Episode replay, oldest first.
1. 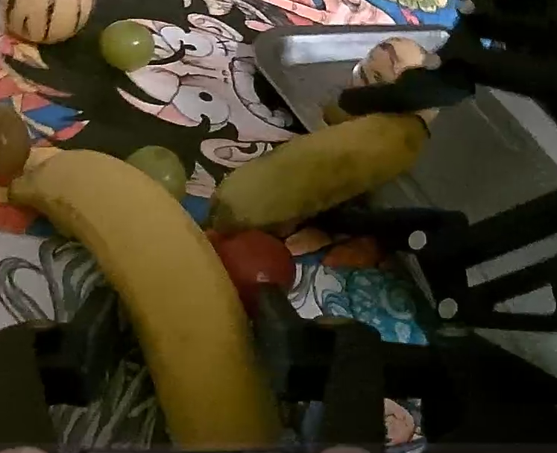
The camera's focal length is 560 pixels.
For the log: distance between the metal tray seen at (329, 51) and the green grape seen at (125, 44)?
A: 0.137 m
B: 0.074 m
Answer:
A
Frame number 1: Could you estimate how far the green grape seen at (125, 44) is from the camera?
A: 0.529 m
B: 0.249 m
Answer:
B
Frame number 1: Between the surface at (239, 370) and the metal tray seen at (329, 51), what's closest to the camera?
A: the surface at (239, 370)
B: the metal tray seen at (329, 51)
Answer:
A
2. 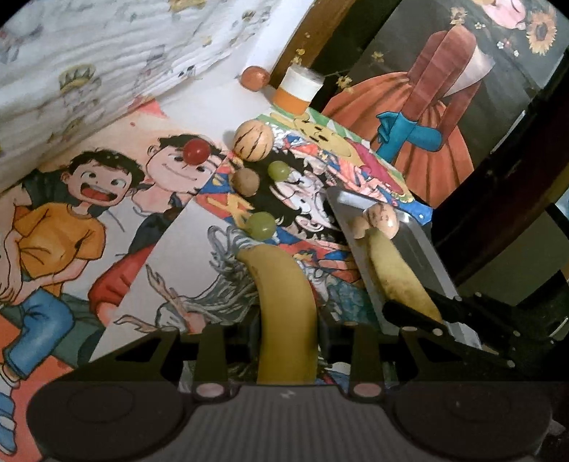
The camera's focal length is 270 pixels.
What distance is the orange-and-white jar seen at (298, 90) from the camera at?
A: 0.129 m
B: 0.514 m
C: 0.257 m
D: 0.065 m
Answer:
B
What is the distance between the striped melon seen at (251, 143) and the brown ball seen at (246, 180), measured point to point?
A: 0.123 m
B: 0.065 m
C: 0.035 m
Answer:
B
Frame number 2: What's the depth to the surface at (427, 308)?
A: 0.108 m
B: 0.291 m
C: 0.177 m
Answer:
C
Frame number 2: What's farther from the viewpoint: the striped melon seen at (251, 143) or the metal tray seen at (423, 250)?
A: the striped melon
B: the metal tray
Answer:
B
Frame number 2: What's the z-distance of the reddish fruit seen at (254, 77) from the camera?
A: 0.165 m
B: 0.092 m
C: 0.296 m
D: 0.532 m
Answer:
D
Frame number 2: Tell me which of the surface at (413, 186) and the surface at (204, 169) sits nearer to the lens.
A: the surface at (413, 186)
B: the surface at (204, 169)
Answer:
B
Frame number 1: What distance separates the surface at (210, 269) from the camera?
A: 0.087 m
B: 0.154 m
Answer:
B
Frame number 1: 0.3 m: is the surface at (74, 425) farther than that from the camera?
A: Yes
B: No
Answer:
B
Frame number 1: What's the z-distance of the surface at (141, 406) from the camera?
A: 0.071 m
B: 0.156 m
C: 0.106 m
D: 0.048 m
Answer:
B
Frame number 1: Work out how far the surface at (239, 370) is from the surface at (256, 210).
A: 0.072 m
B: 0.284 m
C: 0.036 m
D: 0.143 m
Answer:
A
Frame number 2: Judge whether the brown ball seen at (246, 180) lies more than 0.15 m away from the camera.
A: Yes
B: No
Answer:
A
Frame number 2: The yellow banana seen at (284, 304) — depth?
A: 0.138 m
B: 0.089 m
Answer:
A
